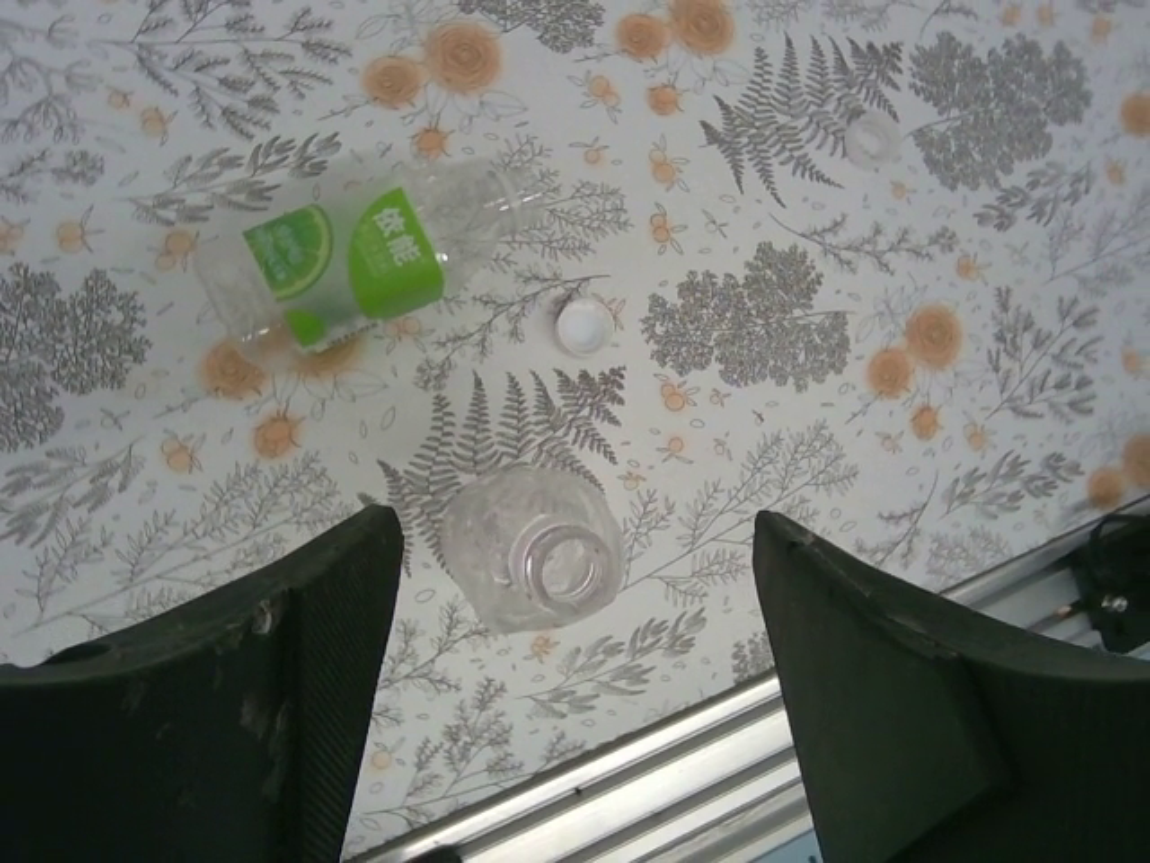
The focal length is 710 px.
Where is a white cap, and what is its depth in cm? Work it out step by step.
Position in the image: (584, 328)
Edge pixels: (564, 306), (604, 346)
Span in the image = sqrt((604 - 564)**2 + (346 - 306)**2) = 57 px
True span ~ 3.0 cm
Distance from the camera = focal length * true span / span in the image = 710 * 3.0 / 57 = 37.4 cm
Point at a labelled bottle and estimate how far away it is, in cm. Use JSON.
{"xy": [293, 283], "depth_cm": 30.2}
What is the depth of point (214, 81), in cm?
35.6
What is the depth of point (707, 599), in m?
0.393
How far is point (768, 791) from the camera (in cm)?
39.3
